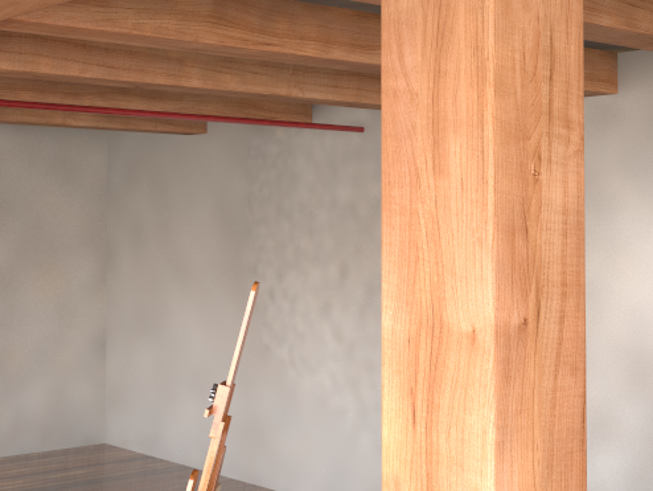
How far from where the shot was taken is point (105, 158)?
39.7 ft

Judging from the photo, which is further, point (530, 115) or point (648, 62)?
point (648, 62)

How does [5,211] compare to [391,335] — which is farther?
[5,211]

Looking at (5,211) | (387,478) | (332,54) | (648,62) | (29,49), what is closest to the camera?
(387,478)

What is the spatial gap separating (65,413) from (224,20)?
288 inches

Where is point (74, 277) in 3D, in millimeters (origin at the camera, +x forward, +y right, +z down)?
(11899, -2581, 326)

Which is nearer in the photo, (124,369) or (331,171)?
(331,171)

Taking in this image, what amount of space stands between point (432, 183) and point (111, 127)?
818 centimetres

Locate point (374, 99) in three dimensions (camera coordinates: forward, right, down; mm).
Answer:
(8196, 336, -1020)

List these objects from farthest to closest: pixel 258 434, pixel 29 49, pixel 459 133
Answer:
pixel 258 434, pixel 29 49, pixel 459 133

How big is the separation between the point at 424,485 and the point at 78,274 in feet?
32.7

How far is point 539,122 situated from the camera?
90.3 inches

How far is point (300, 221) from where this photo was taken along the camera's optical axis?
390 inches

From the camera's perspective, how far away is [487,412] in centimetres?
222

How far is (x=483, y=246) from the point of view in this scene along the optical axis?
2215 millimetres

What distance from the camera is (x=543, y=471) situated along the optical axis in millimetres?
2309

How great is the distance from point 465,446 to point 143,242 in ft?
31.6

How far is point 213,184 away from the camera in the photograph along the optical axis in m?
10.8

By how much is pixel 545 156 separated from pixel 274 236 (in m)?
7.90

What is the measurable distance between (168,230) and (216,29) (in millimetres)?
6061

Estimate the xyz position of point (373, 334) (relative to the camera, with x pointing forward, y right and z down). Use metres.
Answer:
(9.28, 0.36, 0.69)

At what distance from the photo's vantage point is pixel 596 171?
775 cm

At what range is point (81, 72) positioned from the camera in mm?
6592
